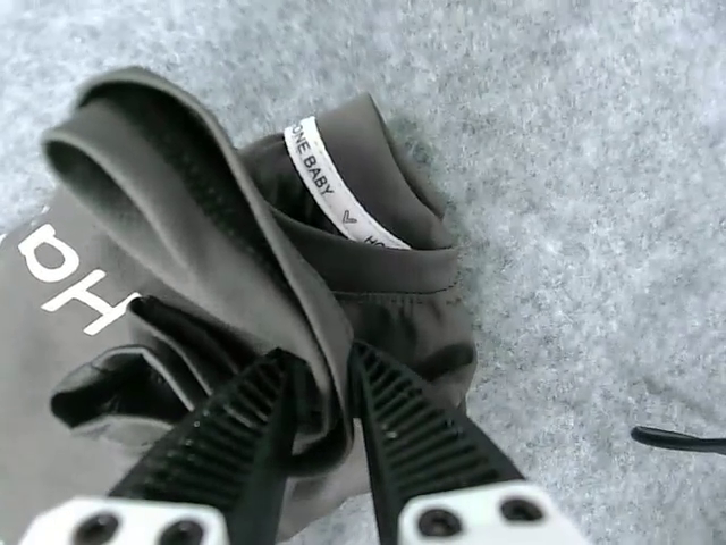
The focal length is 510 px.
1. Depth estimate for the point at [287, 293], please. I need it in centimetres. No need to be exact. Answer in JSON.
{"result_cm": 12}
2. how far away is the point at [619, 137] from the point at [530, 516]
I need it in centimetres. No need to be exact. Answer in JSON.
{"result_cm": 15}
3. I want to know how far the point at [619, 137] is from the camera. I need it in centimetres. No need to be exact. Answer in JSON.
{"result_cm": 18}
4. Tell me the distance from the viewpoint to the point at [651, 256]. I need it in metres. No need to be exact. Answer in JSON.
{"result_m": 0.19}
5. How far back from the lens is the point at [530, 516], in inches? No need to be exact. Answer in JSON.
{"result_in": 3}
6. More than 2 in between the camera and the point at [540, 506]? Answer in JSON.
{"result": true}
